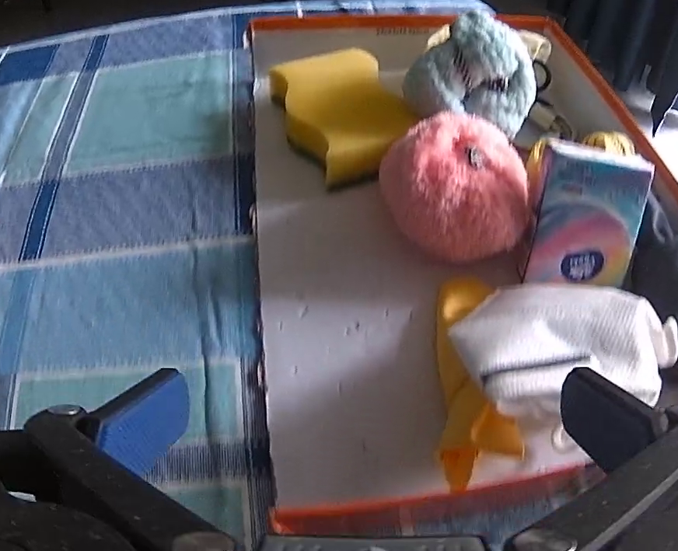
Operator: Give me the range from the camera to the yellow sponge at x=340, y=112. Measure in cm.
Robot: roughly 32.3 cm
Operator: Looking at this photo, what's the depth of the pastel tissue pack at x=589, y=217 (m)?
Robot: roughly 0.245 m
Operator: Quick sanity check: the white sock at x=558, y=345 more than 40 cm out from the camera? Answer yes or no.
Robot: no
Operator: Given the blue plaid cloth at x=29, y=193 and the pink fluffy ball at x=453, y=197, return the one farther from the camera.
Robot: the blue plaid cloth
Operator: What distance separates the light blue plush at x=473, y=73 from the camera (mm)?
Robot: roughly 294 mm
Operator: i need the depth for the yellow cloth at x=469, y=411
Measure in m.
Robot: roughly 0.210 m
